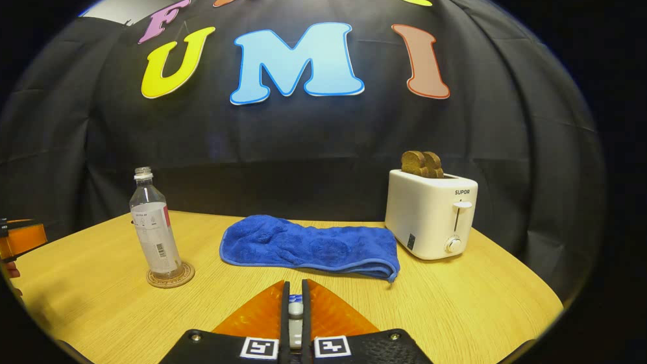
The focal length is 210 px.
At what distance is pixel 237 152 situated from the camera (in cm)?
52.4

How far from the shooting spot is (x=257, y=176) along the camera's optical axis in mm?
536

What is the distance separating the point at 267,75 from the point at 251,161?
0.913 ft

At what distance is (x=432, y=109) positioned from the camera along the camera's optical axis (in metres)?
0.493

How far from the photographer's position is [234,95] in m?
0.494

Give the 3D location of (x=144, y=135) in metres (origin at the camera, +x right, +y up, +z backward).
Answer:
(-0.615, 0.205, -0.504)

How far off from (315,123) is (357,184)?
8.09 inches

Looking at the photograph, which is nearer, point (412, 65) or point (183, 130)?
point (412, 65)

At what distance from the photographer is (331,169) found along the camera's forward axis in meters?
0.526

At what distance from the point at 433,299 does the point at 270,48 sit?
0.735 m

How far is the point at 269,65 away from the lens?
18.81 inches

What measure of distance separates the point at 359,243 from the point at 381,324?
0.179 metres

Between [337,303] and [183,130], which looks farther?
[183,130]

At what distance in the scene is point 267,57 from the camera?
1.553 ft

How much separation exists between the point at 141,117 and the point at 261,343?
2.732 ft

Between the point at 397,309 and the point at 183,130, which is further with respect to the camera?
the point at 183,130

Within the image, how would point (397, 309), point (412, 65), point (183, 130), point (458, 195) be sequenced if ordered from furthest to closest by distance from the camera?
point (183, 130), point (412, 65), point (458, 195), point (397, 309)

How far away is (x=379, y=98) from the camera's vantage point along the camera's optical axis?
0.490 meters

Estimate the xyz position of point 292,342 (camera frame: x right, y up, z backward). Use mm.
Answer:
(-10, -81, -64)

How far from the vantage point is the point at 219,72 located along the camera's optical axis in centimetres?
48.1

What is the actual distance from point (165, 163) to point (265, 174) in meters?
0.358

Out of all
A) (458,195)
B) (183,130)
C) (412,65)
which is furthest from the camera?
(183,130)

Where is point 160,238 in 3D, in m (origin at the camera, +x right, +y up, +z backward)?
(-0.238, -0.093, -0.224)
